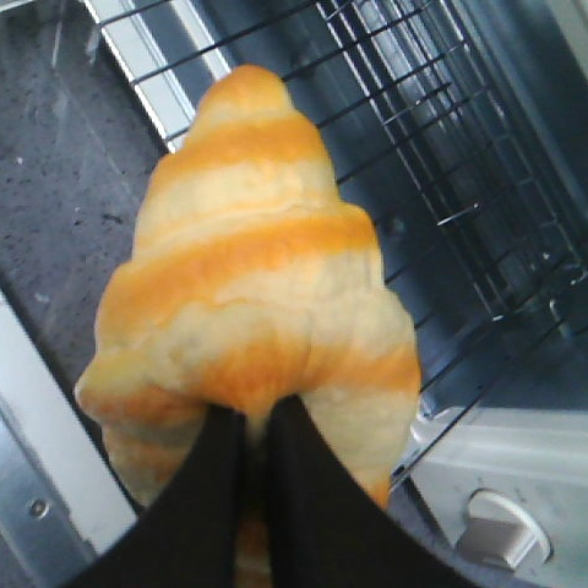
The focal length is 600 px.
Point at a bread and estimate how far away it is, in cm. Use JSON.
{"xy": [249, 300], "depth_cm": 11.5}
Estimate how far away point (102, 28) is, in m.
0.260
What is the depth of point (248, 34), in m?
0.299
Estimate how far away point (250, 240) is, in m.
0.119
